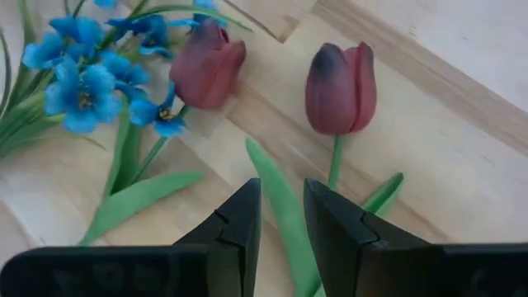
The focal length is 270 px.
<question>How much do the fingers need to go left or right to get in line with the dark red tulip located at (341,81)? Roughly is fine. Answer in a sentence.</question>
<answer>The off-center distance of the dark red tulip located at (341,81) from the gripper centerline is 1 in right.</answer>
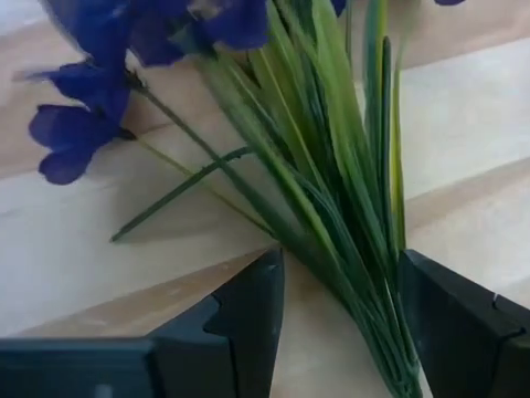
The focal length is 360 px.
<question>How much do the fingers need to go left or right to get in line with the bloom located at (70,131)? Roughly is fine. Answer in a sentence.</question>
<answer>The off-center distance of the bloom located at (70,131) from the gripper centerline is 3 in left.</answer>
